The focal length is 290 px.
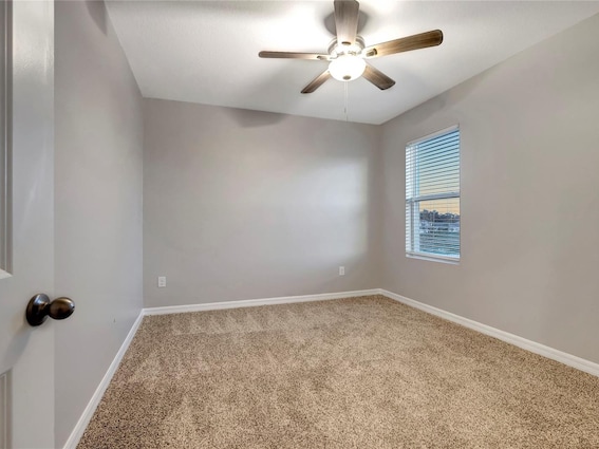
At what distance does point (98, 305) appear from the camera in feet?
5.53

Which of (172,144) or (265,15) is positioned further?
(172,144)

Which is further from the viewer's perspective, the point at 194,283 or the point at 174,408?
the point at 194,283

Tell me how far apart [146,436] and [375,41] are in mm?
2907

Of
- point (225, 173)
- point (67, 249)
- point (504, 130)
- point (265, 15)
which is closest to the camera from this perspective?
point (67, 249)

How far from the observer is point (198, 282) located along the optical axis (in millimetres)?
3413

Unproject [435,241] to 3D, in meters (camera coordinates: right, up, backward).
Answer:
(1.55, -0.19, -3.28)

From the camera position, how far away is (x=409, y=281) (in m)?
3.60

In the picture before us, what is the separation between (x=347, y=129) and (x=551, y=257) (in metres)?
2.72

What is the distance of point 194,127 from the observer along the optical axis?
133 inches

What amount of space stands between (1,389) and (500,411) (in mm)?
2061

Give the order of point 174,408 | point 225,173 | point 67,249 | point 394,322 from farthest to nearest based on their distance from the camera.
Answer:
point 225,173 > point 394,322 > point 174,408 > point 67,249

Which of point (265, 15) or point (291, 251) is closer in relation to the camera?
point (265, 15)

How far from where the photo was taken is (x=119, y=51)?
7.28ft

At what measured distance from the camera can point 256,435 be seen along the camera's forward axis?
141 centimetres

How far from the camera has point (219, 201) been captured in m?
3.49

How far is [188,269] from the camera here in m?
3.38

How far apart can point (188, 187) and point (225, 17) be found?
1878 mm

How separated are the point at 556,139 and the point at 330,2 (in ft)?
6.28

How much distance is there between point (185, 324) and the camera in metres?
2.95

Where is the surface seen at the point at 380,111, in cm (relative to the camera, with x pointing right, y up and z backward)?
(103, 143, -367)

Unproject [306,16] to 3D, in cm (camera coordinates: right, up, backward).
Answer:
(5, 139, -195)

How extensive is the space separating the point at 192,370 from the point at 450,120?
10.8ft
